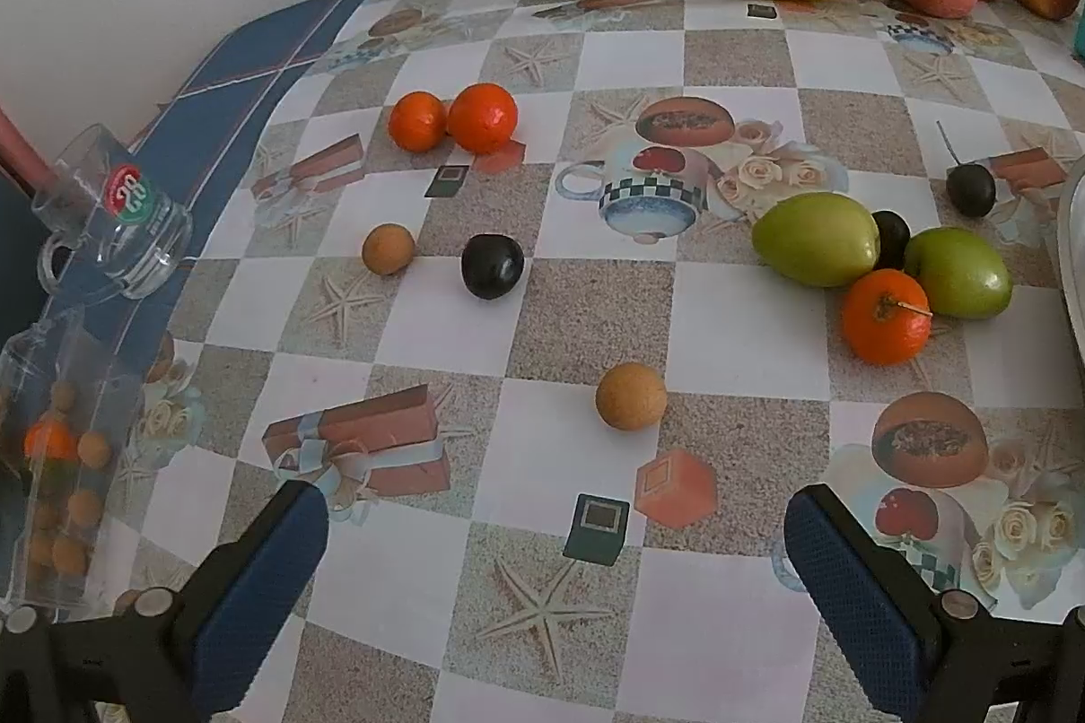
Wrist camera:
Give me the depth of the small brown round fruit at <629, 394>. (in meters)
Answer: 0.191
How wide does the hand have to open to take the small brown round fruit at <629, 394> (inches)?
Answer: 1.0
